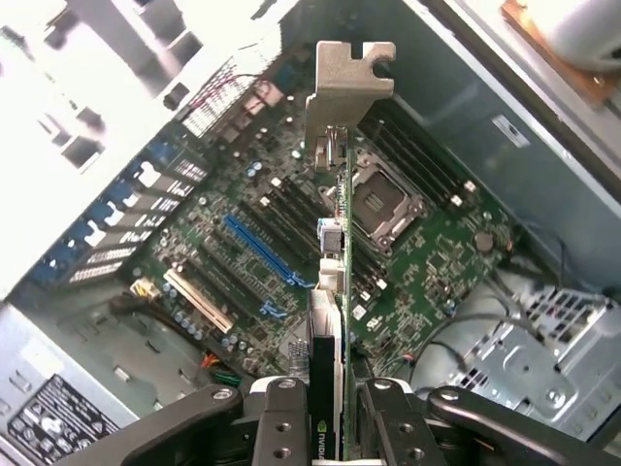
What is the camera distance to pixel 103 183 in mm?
243

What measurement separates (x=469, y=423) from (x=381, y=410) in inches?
0.82

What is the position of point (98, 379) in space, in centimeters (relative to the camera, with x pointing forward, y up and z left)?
(25.4, -9.5, 14.2)

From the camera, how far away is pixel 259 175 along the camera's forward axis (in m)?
0.39

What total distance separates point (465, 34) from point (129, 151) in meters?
0.23

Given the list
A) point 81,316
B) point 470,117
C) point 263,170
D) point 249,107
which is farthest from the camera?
point 263,170

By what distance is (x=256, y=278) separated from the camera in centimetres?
39.8

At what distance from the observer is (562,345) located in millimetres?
340

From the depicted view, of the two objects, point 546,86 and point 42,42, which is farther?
point 546,86

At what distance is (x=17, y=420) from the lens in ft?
0.81

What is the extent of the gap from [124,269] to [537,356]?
400 mm

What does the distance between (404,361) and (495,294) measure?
0.13m

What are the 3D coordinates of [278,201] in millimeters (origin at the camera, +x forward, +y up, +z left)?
(391, 37, 31)

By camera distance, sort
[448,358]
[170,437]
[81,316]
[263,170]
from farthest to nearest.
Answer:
[448,358], [263,170], [81,316], [170,437]

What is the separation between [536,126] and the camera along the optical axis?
25.3 centimetres

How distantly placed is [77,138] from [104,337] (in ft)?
0.65

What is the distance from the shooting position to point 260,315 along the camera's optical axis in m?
0.40

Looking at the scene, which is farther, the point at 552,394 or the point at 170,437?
the point at 552,394

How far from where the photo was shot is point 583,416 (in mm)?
330

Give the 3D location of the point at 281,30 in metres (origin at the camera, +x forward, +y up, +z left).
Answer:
(0.316, 0.172, 0.023)

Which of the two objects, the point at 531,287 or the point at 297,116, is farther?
the point at 531,287

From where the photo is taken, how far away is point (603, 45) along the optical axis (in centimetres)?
39.3

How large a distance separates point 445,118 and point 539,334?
22.0cm
